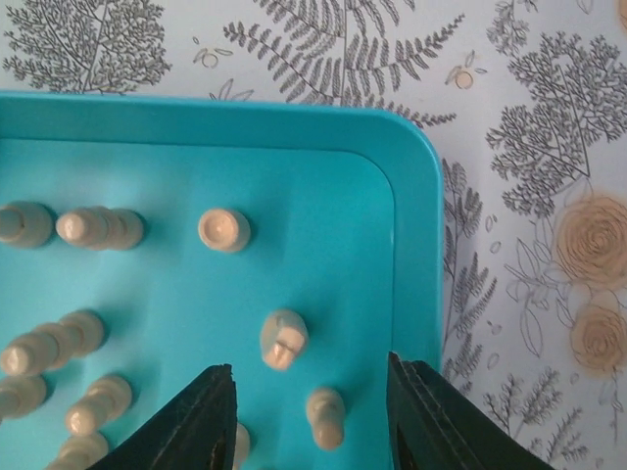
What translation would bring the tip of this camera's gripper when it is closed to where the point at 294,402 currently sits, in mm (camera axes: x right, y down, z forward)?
(-9, 32, 70)

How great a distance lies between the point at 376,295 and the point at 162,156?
0.101m

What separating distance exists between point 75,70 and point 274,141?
86 millimetres

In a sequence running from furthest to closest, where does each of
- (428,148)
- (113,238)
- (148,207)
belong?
(148,207) > (113,238) > (428,148)

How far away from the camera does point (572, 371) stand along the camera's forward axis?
0.176 metres

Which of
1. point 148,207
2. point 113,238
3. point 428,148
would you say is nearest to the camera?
point 428,148

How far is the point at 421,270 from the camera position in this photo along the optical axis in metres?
0.130

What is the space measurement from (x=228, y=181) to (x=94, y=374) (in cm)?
9.1

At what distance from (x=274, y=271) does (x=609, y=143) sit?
15.4 centimetres

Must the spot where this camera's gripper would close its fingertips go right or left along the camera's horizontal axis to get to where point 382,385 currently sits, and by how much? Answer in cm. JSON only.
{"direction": "right", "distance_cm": 2.6}

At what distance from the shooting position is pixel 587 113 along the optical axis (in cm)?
18.0

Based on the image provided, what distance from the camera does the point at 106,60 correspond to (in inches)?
6.52

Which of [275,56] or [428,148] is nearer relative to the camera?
[428,148]

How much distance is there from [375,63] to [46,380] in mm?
180

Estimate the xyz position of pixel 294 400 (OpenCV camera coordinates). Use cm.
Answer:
(-0.8, 6.6, 16.5)

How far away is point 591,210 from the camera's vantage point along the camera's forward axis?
7.06 inches

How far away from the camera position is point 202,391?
77 millimetres

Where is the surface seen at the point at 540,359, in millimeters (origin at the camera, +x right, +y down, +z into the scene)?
(95, 53, 175)

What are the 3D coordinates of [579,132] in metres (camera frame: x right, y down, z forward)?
(0.114, -0.044, 0.180)

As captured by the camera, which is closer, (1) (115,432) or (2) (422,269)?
(2) (422,269)

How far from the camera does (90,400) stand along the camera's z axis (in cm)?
14.1

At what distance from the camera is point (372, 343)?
0.168m

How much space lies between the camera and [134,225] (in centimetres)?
15.5

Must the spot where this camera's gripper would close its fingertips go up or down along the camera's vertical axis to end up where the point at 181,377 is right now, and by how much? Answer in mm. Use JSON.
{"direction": "down", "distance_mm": 21}

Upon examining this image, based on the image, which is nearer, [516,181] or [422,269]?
[422,269]

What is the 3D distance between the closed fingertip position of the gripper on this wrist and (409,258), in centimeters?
6.6
